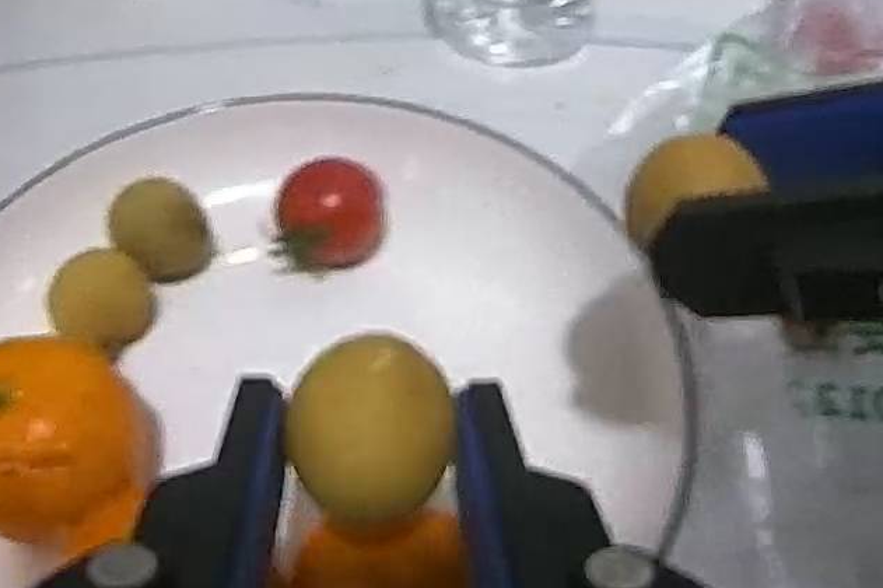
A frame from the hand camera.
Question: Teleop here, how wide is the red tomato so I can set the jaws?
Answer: ~2.7 centimetres

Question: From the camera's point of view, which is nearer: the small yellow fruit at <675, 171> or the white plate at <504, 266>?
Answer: The small yellow fruit

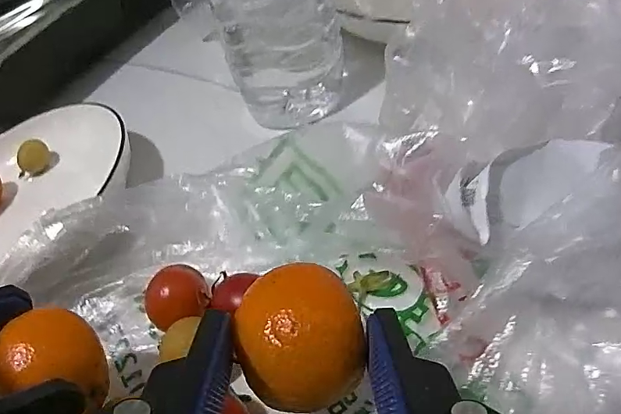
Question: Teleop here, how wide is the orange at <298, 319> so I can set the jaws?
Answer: ~3.2 centimetres

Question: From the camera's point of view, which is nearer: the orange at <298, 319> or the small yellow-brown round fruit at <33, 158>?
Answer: The orange

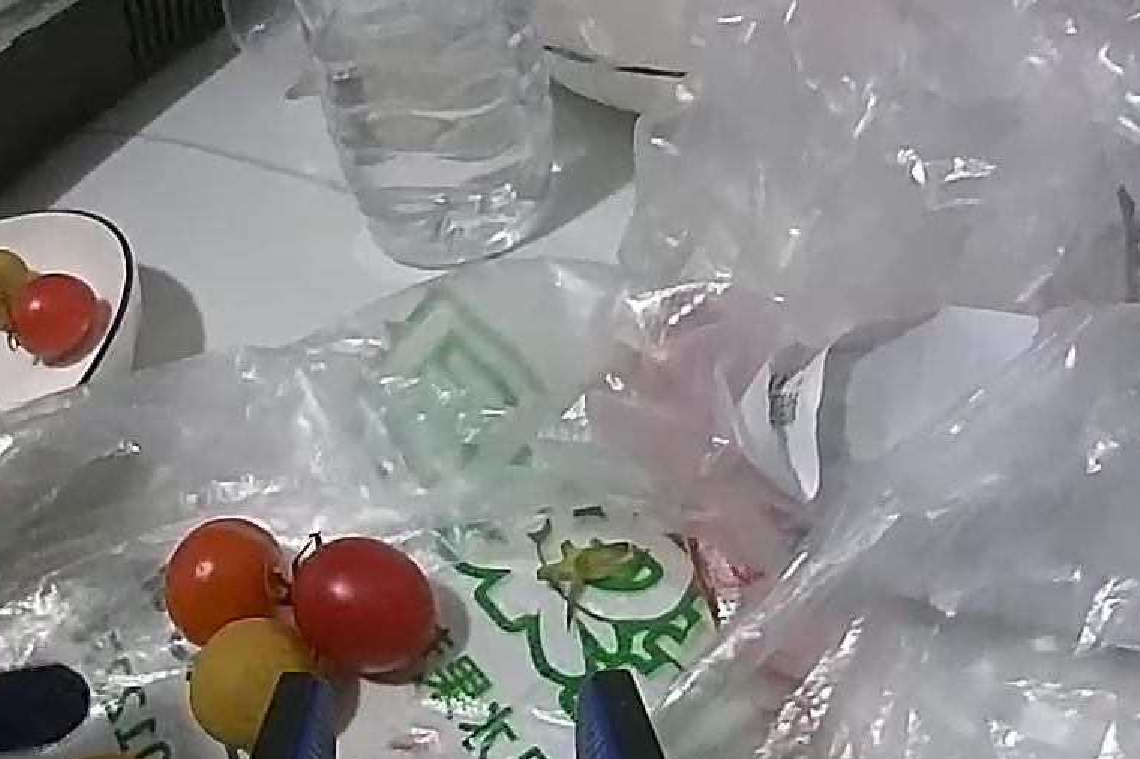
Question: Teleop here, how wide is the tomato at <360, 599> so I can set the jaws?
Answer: ~2.8 centimetres

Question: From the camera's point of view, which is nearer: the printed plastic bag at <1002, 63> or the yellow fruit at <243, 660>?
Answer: The printed plastic bag

